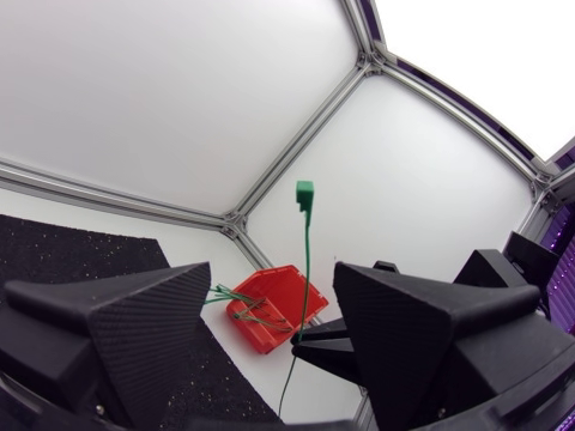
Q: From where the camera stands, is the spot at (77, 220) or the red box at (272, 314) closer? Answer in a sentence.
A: The spot at (77, 220) is nearer.
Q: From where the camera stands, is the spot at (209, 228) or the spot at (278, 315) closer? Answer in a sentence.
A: The spot at (278, 315) is nearer.
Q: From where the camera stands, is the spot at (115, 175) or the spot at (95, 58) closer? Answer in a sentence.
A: The spot at (95, 58) is nearer.
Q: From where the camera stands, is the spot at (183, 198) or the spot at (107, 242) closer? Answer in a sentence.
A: The spot at (107, 242) is nearer.
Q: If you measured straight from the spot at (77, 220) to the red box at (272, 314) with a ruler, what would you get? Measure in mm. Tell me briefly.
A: Estimated: 510 millimeters.
